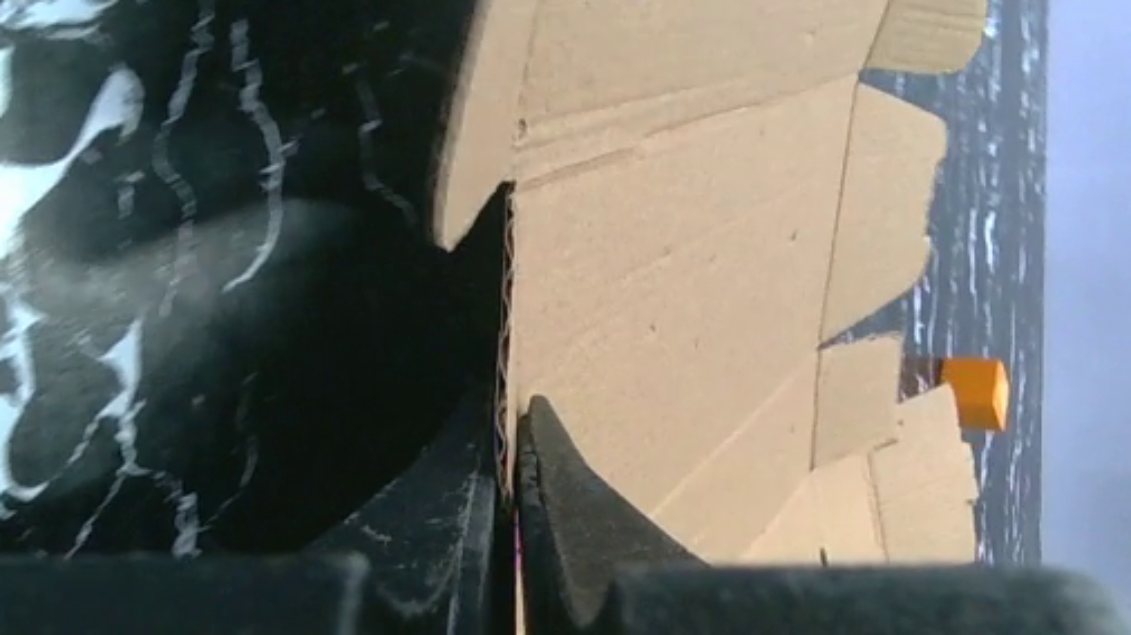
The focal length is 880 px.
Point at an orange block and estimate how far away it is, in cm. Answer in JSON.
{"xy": [980, 378], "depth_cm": 45.4}
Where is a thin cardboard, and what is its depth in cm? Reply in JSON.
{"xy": [687, 10], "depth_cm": 15.6}
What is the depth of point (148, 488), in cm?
12.1
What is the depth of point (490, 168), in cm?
12.5
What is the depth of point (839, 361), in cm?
30.7
